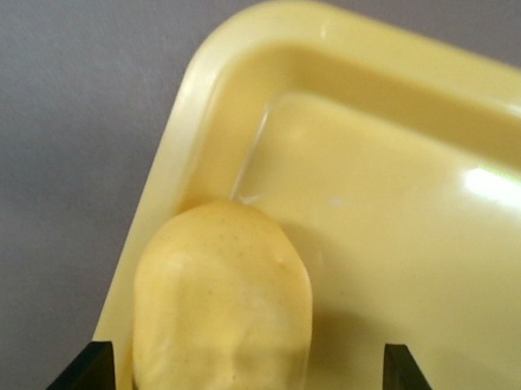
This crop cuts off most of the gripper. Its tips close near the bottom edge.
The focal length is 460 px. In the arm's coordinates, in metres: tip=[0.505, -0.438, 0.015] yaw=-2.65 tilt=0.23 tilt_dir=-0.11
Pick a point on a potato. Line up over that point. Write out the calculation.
Potato: pixel (221, 290)
Spot straight below the gripper: (250, 373)
Error right in the picture ≈ -0.004 m
Error up in the picture ≈ 0.033 m
Picture right, in the arm's axes = (cos(yaw), sin(yaw)) = (cos(-2.65), sin(-2.65)) = (-0.882, -0.472)
Picture up, in the arm's axes = (-sin(yaw), cos(yaw)) = (0.472, -0.882)
Move = error right * picture right + error up * picture up = -0.004 * (-0.882, -0.472) + 0.033 * (0.472, -0.882) = (0.019, -0.027) m
Target = tip + move = (0.505, -0.438) + (0.019, -0.027) = (0.524, -0.465) m
Distance to move = sqrt(0.019^2 + (-0.027)^2) = 0.033 m
Lined up before the move (within 0.02 m)? 0.033 >= 0.02, so no
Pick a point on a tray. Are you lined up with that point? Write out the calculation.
Tray: pixel (460, 197)
Spot straight below the gripper: (250, 373)
Error right in the picture ≈ 0.077 m
Error up in the picture ≈ 0.062 m
Picture right, in the arm's axes = (cos(yaw), sin(yaw)) = (cos(-2.65), sin(-2.65)) = (-0.882, -0.472)
Picture up, in the arm's axes = (-sin(yaw), cos(yaw)) = (0.472, -0.882)
Move = error right * picture right + error up * picture up = 0.077 * (-0.882, -0.472) + 0.062 * (0.472, -0.882) = (-0.039, -0.091) m
Target = tip + move = (0.505, -0.438) + (-0.039, -0.091) = (0.466, -0.529) m
Distance to move = sqrt((-0.039)^2 + (-0.091)^2) = 0.099 m
Lined up (within 0.02 m)? 0.099 >= 0.02, so no
